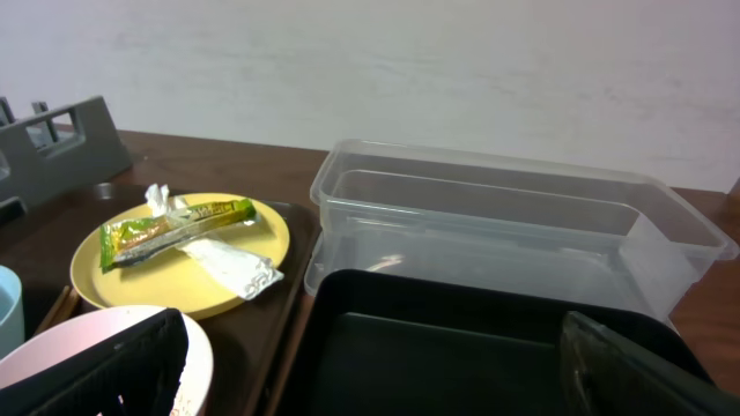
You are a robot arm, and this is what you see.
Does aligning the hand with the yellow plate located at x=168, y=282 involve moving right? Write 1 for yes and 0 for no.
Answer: 0
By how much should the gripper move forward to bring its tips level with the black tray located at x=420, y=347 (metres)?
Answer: Moving straight along its axis, the tool tip reaches the level of the black tray located at x=420, y=347 after 0.153 metres.
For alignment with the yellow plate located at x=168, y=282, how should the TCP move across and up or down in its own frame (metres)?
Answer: The sideways and vertical offset from the gripper's axis to the yellow plate located at x=168, y=282 is 0.176 metres left and 0.127 metres down.
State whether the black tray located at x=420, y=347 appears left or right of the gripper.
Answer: To center on the black tray located at x=420, y=347, the arm must translate right.
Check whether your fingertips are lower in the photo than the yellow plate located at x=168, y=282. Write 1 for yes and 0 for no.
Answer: 1.
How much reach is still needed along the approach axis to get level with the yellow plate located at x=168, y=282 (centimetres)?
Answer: The remaining forward travel before the fingers are even with the yellow plate located at x=168, y=282 is 19.9 centimetres.
